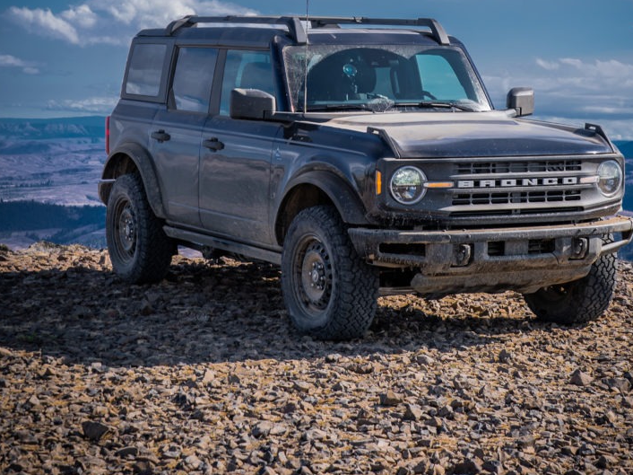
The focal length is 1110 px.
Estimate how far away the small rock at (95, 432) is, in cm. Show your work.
Edges: (81, 431), (110, 431)
Physical size ≈ 15.9 cm
Size in pixels = 110 − 81 = 29 px
Depth = focal length × physical size ÷ size in pixels = 1110 × 15.9 ÷ 29 = 608.6 cm
